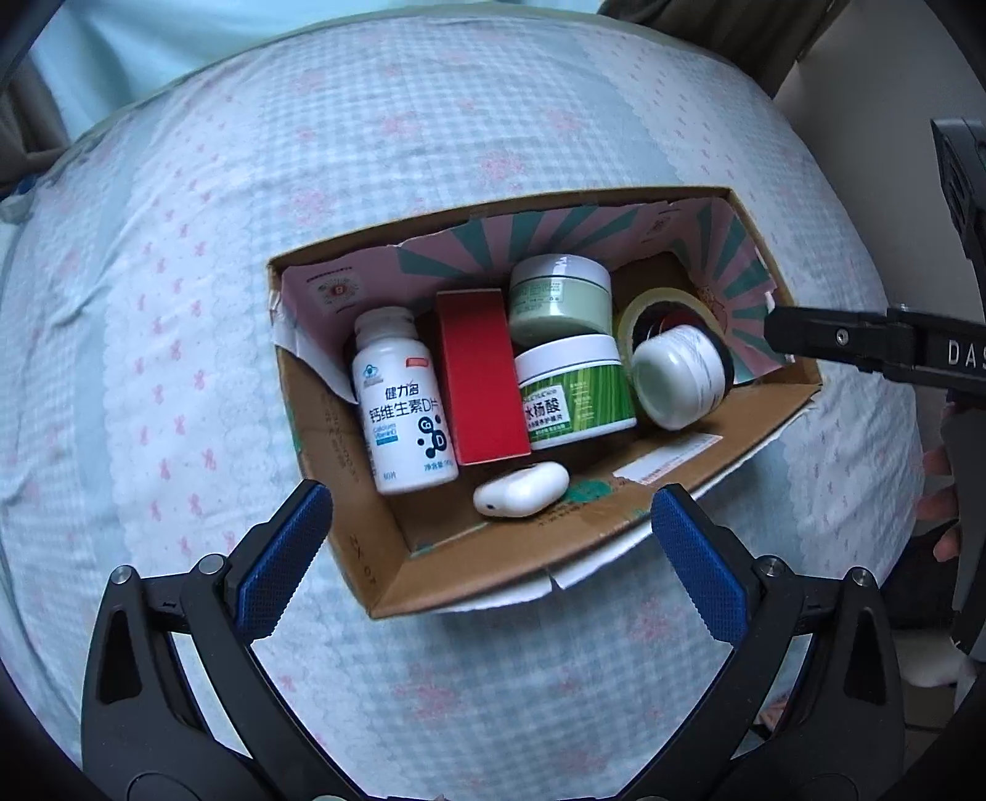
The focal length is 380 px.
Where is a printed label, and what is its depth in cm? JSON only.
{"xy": [546, 407], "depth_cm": 20.2}
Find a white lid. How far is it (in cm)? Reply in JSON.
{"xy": [583, 268], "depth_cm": 21.3}
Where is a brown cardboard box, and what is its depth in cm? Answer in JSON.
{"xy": [436, 524], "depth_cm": 22.4}
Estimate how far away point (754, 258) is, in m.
0.218
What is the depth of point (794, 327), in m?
0.103
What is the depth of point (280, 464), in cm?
21.9
